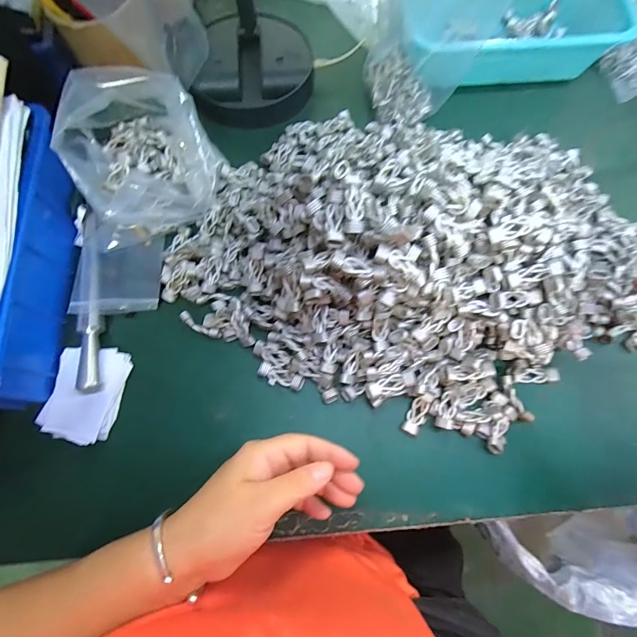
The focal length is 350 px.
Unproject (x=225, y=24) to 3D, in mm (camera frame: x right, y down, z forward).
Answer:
(-119, -378, 448)

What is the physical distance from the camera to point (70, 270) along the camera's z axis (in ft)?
1.22

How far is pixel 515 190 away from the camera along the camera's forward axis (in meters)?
0.29

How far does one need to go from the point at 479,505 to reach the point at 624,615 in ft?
0.92

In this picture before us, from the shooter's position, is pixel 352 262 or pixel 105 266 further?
pixel 105 266

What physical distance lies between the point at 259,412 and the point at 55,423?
19.2 centimetres

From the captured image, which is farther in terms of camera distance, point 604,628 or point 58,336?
point 604,628

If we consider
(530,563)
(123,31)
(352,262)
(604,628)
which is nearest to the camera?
(352,262)

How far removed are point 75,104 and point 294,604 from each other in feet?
1.47

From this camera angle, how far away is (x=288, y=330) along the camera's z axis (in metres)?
0.34

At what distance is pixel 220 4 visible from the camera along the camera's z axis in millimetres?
525

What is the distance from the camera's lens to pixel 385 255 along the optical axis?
0.26 meters

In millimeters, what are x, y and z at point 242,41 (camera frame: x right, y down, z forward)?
(-100, -365, 460)

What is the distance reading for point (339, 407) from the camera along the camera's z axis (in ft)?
1.11

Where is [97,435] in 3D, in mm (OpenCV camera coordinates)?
(-207, 110, 328)

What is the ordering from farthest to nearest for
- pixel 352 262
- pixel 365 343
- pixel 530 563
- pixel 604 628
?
pixel 604 628 → pixel 530 563 → pixel 365 343 → pixel 352 262

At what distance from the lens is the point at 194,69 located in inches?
15.91

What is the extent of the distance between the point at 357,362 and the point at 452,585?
27.9 centimetres

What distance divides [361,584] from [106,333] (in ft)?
1.09

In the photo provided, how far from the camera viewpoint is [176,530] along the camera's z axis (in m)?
0.22

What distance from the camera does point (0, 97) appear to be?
29.0cm

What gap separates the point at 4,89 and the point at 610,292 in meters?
0.59

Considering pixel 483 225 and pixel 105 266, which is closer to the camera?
pixel 483 225
